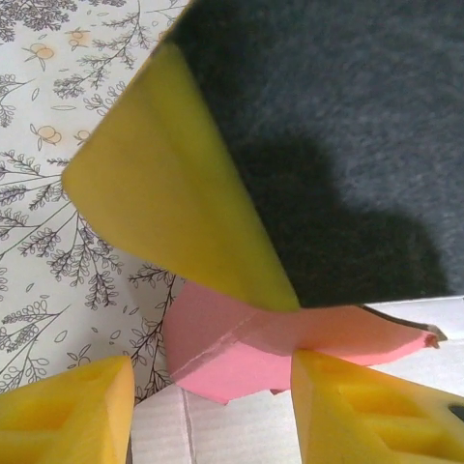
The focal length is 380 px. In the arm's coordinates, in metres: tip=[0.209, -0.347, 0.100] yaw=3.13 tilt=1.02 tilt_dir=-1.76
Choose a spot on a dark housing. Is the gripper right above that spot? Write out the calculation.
Dark housing: at (355, 145)
Going straight down, the gripper lands at: (210, 370)
Offset right in the picture ≈ -0.005 m (measured parallel to the ground, though from here the point appears right of the landing spot)
Offset up in the picture ≈ 0.008 m
Picture right, in the arm's axes = (cos(yaw), sin(yaw)) = (cos(3.13), sin(3.13)) = (-1.000, 0.012)
Picture up, in the arm's axes = (-sin(yaw), cos(yaw)) = (-0.012, -1.000)
Move = offset right * picture right + offset up * picture up = -0.005 * (-1.000, 0.012) + 0.008 * (-0.012, -1.000) = (0.005, -0.008) m
New position = tip + move = (0.209, -0.347) + (0.005, -0.008) = (0.214, -0.355) m
Distance to move = sqrt(0.005^2 + (-0.008)^2) = 0.009 m
Lined up (within 0.02 m)? 0.009 < 0.02, so yes
